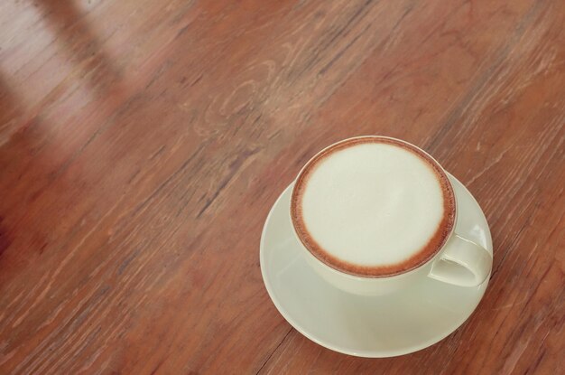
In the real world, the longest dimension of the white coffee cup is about 5 inches.
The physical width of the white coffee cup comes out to 3 inches.
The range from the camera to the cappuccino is 21 inches.
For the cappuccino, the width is 4 inches.
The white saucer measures 5 inches across.
